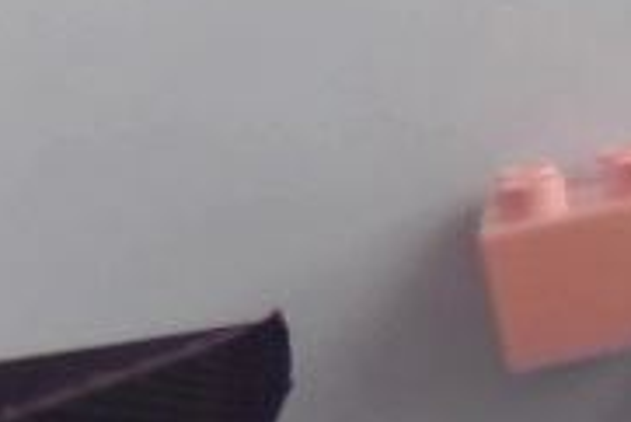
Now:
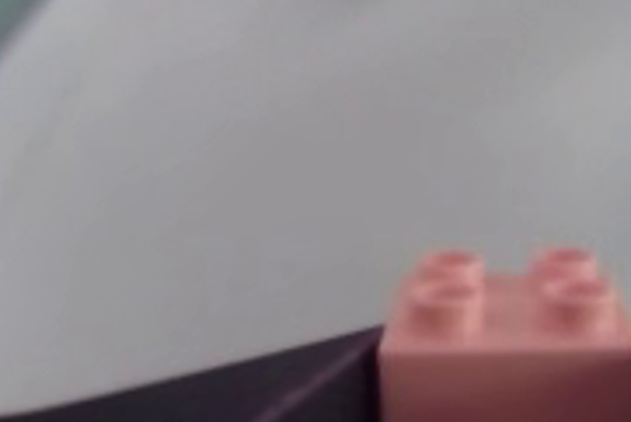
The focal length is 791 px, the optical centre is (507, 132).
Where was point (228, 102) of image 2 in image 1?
[7, 68]
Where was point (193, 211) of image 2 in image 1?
[3, 231]
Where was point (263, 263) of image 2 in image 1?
[104, 281]
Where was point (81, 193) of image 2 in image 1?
out of view
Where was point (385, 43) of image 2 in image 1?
out of view
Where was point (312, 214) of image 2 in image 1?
[146, 195]
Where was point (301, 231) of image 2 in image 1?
[140, 224]
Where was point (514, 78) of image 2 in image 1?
out of view
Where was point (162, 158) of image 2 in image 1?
out of view
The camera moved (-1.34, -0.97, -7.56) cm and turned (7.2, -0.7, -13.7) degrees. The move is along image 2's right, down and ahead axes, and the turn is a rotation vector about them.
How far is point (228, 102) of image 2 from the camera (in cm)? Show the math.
Same point in image 1: (7, 68)
Lens distortion: too large to triangulate
Depth ≈ 20.8 cm
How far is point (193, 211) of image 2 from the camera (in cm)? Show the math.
Same point in image 1: (3, 231)
Lens distortion: too large to triangulate
Depth ≈ 20.6 cm
